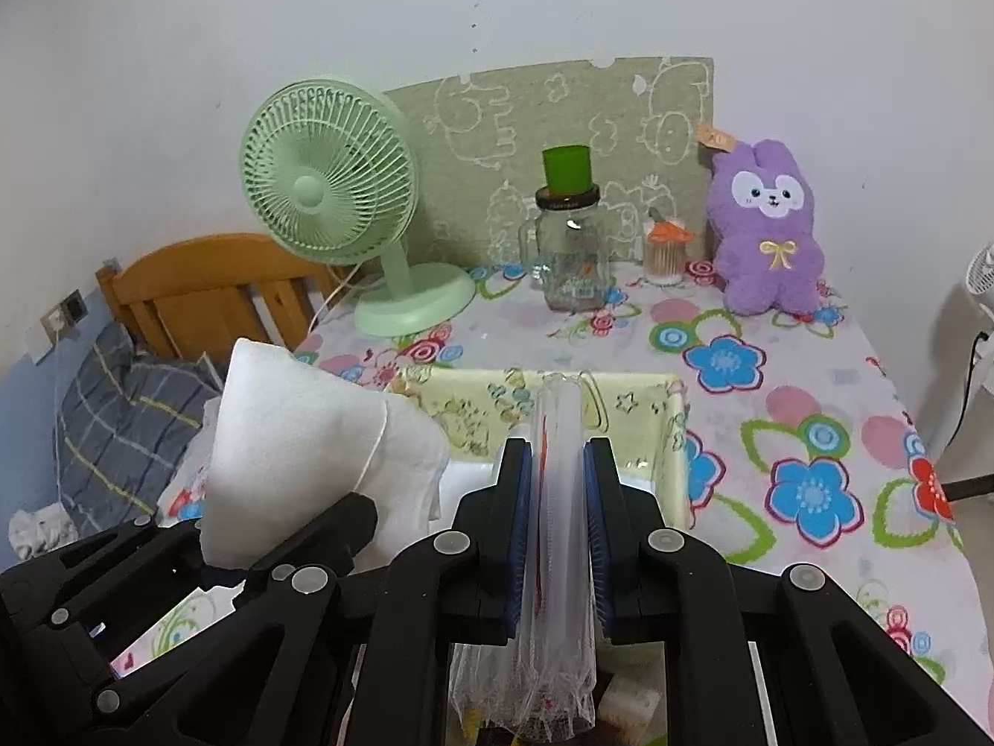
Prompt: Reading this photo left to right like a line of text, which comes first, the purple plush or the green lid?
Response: The green lid

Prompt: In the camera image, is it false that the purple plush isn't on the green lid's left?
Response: No

